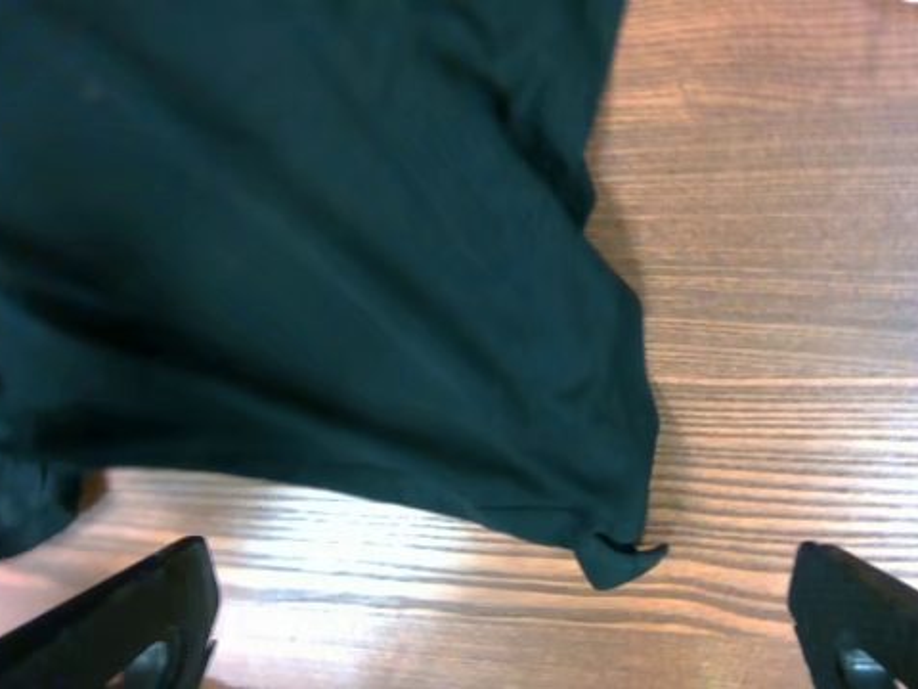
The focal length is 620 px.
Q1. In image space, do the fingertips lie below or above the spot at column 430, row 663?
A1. above

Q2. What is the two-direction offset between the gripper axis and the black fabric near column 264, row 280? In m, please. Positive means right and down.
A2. -0.134, 0.034

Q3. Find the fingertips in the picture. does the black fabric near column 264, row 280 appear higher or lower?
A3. higher

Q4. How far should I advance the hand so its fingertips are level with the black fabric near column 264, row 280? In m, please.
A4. 0.238

